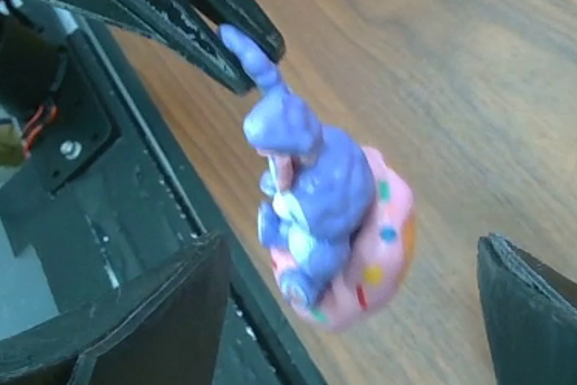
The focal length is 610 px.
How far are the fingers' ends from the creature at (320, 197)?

1.7 cm.

